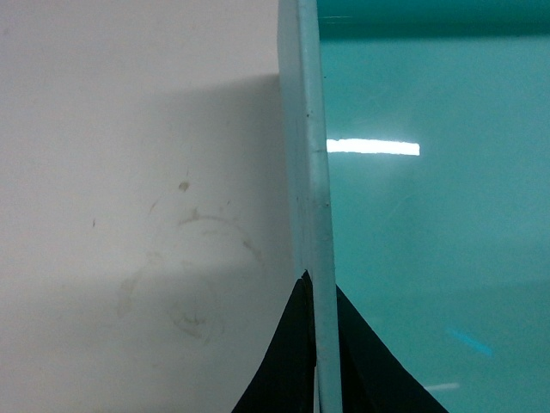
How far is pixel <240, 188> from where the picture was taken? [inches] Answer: 7.5 in
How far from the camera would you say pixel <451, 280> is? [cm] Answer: 16.8 cm
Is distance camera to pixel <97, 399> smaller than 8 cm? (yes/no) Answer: no
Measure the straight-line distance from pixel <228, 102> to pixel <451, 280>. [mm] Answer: 150 mm
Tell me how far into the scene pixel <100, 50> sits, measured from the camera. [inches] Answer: 7.7 in
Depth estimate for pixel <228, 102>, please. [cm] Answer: 19.6 cm
